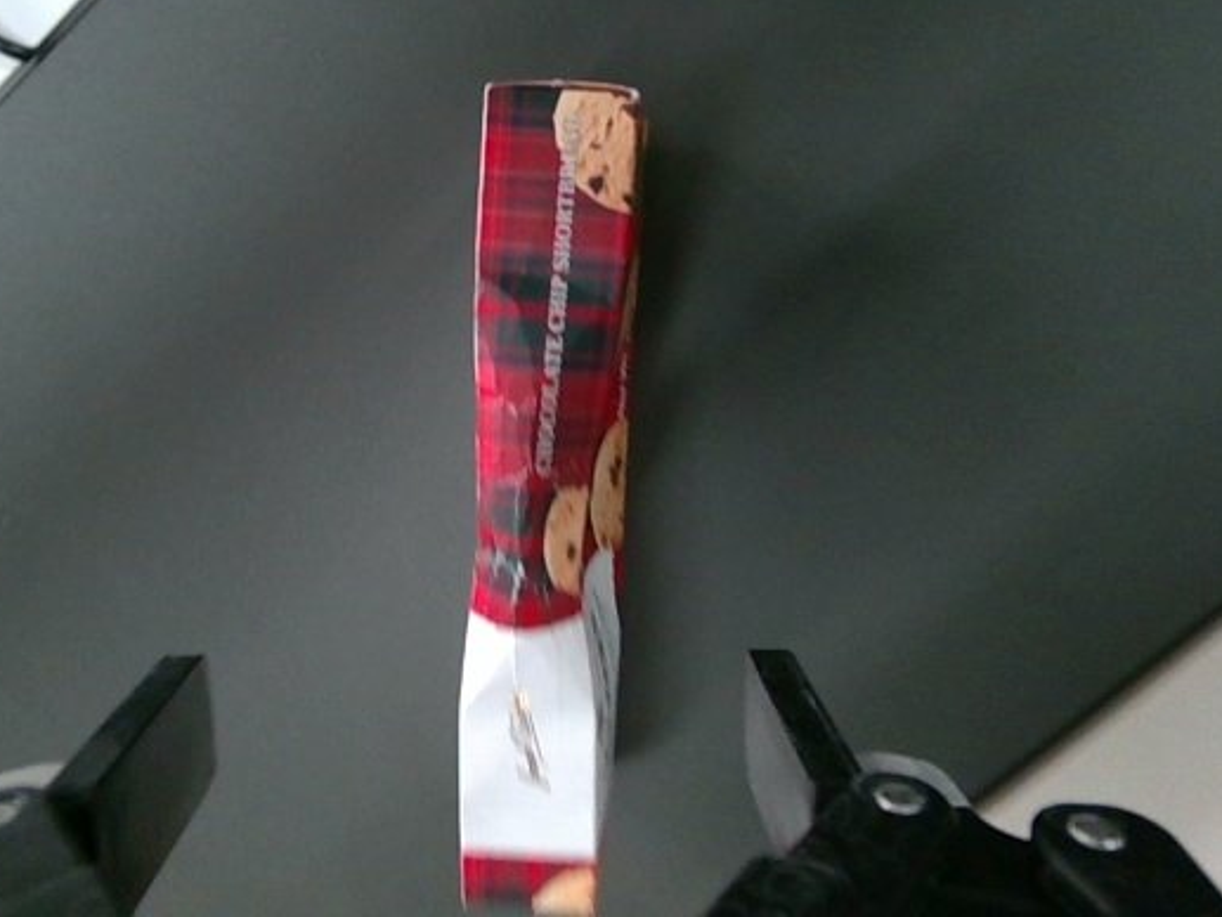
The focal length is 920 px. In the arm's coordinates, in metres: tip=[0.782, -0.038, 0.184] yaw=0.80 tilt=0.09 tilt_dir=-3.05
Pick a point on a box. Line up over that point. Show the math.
Box: pixel (551, 492)
Spot straight below the gripper: (512, 529)
Error right in the picture ≈ 0.011 m
Error up in the picture ≈ 0.009 m
Picture right, in the arm's axes = (cos(yaw), sin(yaw)) = (cos(0.80), sin(0.80)) = (0.697, 0.717)
Picture up, in the arm's axes = (-sin(yaw), cos(yaw)) = (-0.717, 0.697)
Move = error right * picture right + error up * picture up = 0.011 * (0.697, 0.717) + 0.009 * (-0.717, 0.697) = (0.001, 0.014) m
New position = tip + move = (0.782, -0.038) + (0.001, 0.014) = (0.783, -0.024) m
Length of the move = sqrt(0.001^2 + 0.014^2) = 0.014 m
Lined up before the move (within 0.02 m)? 0.014 < 0.02, so yes
